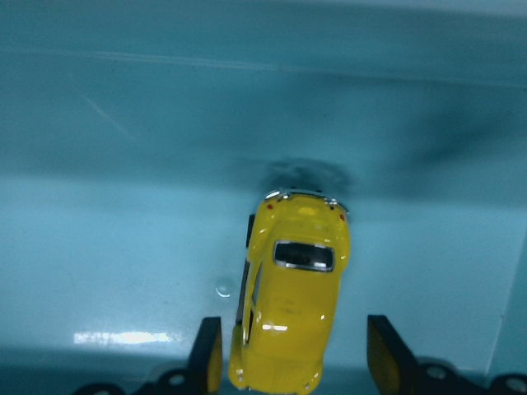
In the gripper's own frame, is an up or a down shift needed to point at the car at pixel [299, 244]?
up

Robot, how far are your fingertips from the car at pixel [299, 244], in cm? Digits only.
3.8

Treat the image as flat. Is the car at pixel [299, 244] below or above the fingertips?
above

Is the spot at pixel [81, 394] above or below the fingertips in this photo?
below

